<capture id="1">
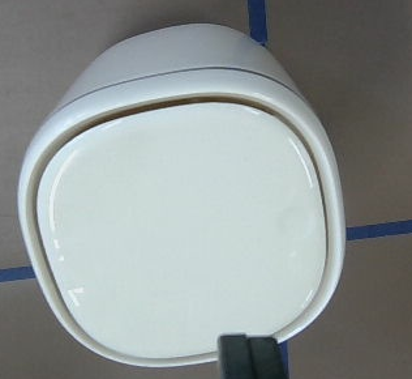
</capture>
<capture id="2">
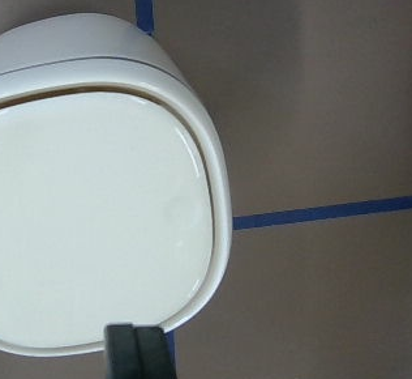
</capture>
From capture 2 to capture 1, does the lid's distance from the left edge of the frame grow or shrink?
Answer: grow
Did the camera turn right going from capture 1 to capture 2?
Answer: yes
